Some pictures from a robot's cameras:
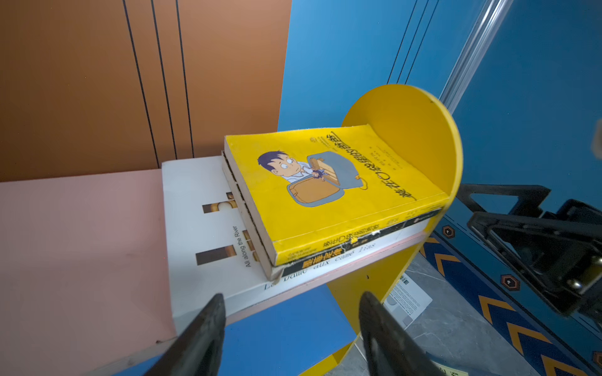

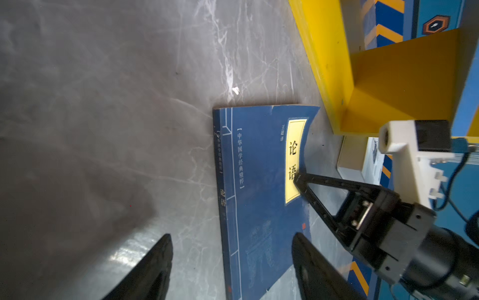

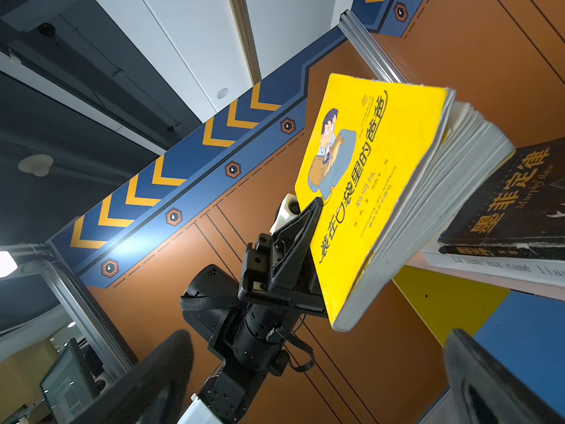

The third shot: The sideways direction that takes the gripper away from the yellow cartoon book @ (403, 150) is left.
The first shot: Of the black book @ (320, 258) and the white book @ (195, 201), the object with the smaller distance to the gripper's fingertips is the black book.
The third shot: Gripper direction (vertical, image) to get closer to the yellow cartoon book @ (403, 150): up.
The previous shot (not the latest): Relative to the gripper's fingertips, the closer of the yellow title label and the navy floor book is the navy floor book.
